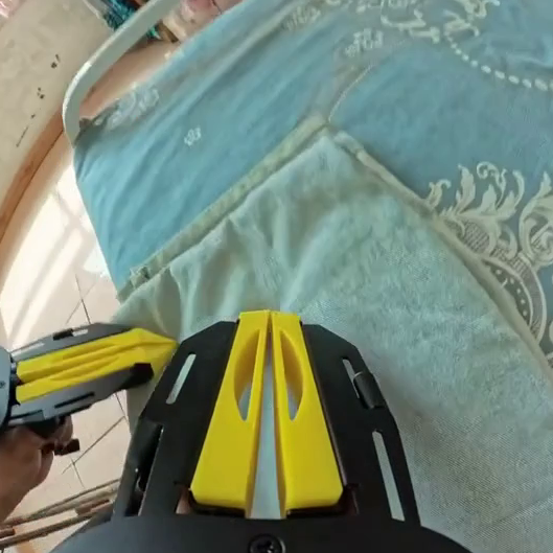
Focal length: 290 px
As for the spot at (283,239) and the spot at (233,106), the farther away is the spot at (233,106).
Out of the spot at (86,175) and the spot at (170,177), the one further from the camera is the spot at (86,175).
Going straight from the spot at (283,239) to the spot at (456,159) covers 14.3 cm.
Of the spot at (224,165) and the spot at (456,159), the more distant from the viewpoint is the spot at (224,165).
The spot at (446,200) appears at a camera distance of 18.5 cm.
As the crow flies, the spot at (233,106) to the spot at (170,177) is 9.8 cm.
